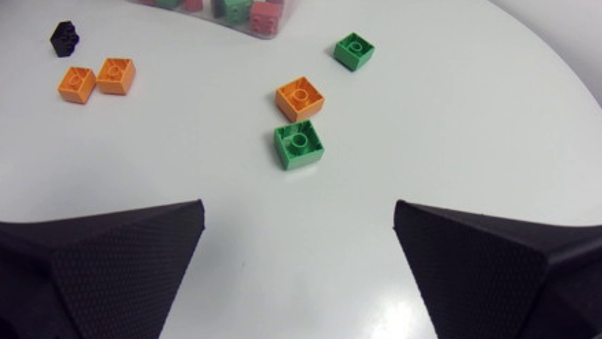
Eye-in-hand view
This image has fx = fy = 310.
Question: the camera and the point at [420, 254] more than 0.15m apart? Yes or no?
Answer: No.

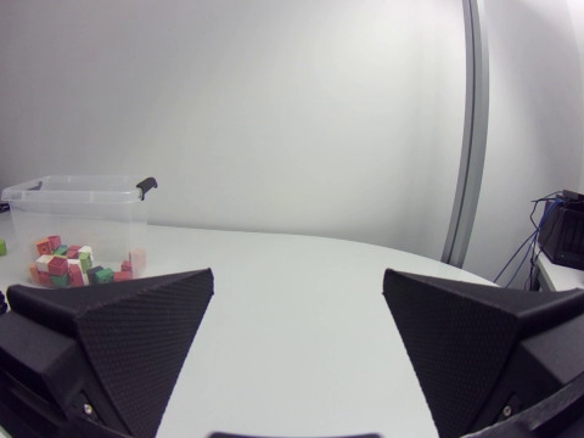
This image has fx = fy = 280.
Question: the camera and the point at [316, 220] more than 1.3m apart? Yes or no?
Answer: No.

